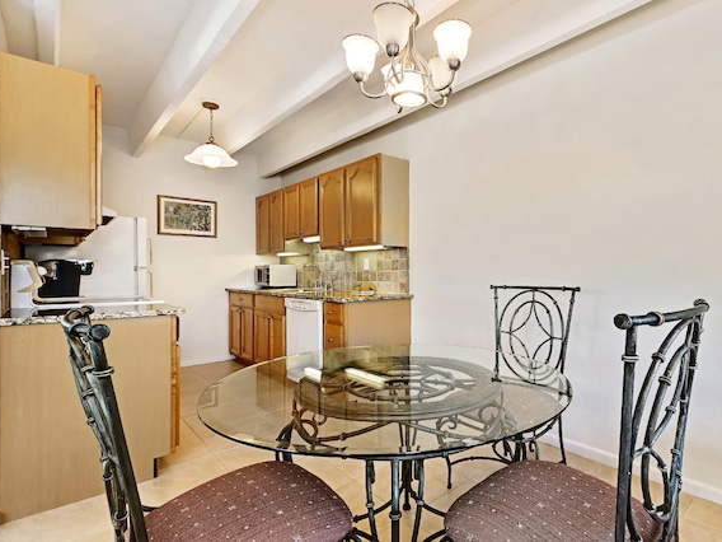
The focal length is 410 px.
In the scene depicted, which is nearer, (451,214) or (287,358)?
(287,358)

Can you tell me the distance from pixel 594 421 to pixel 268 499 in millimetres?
2022

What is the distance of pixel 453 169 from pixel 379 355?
1.66 m

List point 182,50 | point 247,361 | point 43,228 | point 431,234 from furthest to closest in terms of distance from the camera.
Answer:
1. point 247,361
2. point 431,234
3. point 182,50
4. point 43,228

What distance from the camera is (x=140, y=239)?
3.64m

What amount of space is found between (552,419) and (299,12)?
2.46 metres

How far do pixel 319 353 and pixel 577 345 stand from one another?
1517 mm

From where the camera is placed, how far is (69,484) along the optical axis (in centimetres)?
194

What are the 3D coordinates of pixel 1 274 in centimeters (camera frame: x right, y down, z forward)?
(-168, 1, 194)

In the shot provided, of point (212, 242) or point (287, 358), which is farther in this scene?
point (212, 242)

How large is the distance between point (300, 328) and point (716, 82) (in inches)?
125

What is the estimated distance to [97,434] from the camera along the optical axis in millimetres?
884

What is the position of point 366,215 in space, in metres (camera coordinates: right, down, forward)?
(0.05, -0.47, 3.48)

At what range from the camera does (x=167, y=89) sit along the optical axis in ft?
9.90

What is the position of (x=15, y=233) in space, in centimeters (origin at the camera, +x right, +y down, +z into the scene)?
(-209, -23, 252)

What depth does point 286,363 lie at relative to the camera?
2.04m

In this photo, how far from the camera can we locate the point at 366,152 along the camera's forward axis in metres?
4.00

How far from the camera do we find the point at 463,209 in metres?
3.02

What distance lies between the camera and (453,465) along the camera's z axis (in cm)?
225

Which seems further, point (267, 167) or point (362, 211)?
point (267, 167)

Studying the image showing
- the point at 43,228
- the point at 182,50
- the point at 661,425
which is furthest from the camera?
the point at 182,50

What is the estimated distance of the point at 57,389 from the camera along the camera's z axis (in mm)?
1909

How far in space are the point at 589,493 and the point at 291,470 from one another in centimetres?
86
